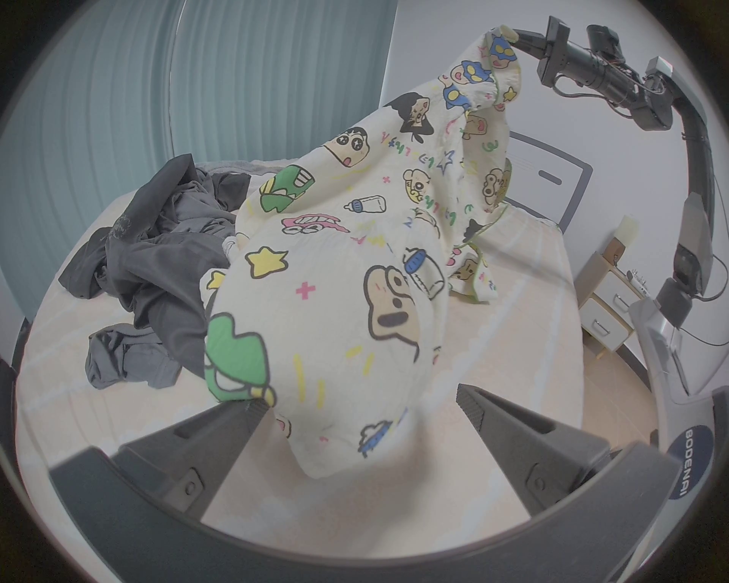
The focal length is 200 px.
**Question:** What distance is the spot at (208, 167) from the camera at? Reply in plain English.
**Answer:** Close to 291 mm.

**Question:** Is it the spot at (356, 287) or the spot at (469, 206) that's farther from the camera? Reply in plain English.
**Answer:** The spot at (469, 206).

**Question:** Between the spot at (378, 293) and the spot at (213, 250), which is further from where the shot was taken? Reply in plain English.
**Answer:** The spot at (213, 250), by depth.

**Question:** what depth is the spot at (278, 207) at
Reply in plain English.
**Answer:** It's about 138 mm away.

